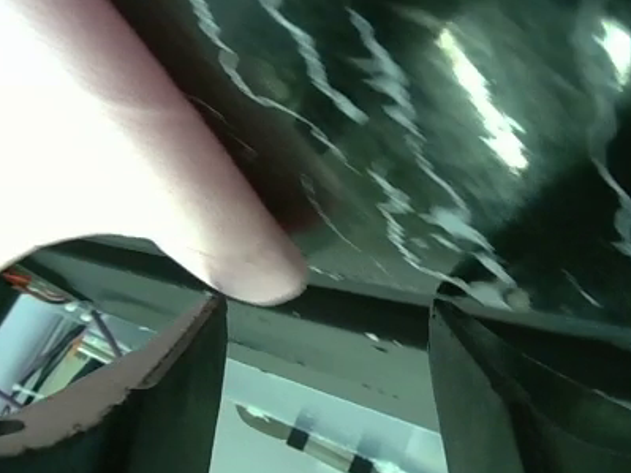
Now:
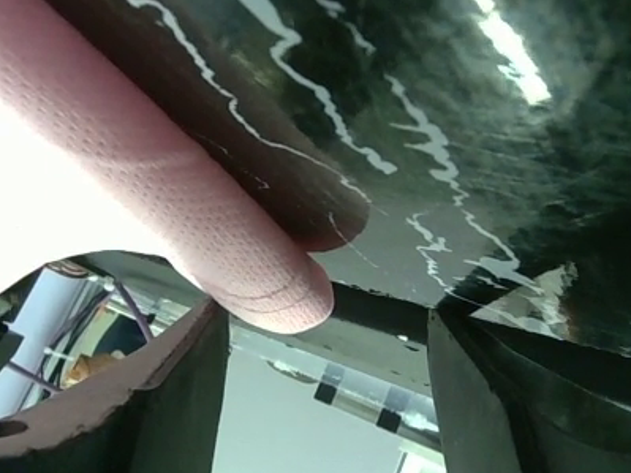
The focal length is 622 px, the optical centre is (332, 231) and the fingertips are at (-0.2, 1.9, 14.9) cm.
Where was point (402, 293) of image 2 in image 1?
[371, 274]
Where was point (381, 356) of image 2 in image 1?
[352, 367]
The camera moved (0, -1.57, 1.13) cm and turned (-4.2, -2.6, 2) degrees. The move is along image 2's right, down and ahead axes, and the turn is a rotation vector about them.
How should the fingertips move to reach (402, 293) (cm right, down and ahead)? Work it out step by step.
In image 1: (371, 274)
Lens distortion: small
With the camera's turn undone = (371, 274) rotated by (4.2, 2.6, -2) degrees = (400, 227)
Disparity in y = 227 - 293 = -66 px
Pixels from centre = 227 - 231 = -4 px
Depth = (focal length × move down - pixels from centre × move ahead) / disparity = (622 × (-1.57) - (-4) × 1.13) / (-66) = (-976.54 - (-4.52)) / (-66) = -972.02 / (-66) = 14.7 cm
Right of the camera = (x - centre x) × depth / focal length = (402 - 332) × 14.7 / 622 = 1.7 cm
Down from the camera = (y - centre y) × depth / focal length = (293 - 231) × 14.7 / 622 = 1.5 cm
From the fingertips = (right, down, depth) - fingertips = (1.7, 1.5, 14.7) - (-0.2, 1.9, 14.9) = (1.9, -0.4, -0.2) cm
Between the fingers? yes
